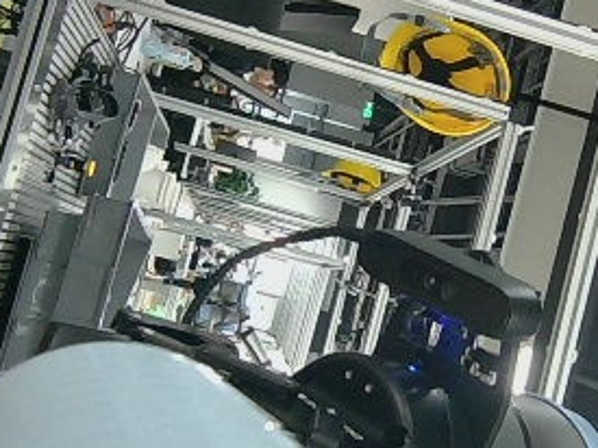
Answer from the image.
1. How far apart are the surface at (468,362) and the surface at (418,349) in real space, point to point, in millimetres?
Straight-line distance, the surface at (468,362) to the surface at (418,349): 23 mm.
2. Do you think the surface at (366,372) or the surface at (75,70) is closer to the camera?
Comparing the surface at (366,372) and the surface at (75,70), the smaller distance from the camera belongs to the surface at (366,372).
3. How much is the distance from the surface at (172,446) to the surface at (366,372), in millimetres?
The 3D distance between the surface at (172,446) and the surface at (366,372) comes to 287 mm.
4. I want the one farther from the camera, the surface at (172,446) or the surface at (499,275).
As for the surface at (172,446) and the surface at (499,275), the farther away is the surface at (499,275).
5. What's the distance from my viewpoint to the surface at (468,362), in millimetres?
The depth of the surface at (468,362) is 426 mm.
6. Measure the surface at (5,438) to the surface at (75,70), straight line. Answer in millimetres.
The direct distance between the surface at (5,438) and the surface at (75,70) works out to 2129 mm.
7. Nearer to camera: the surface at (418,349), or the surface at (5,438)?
Weighing the surface at (418,349) against the surface at (5,438) for camera distance, the nearer is the surface at (5,438).
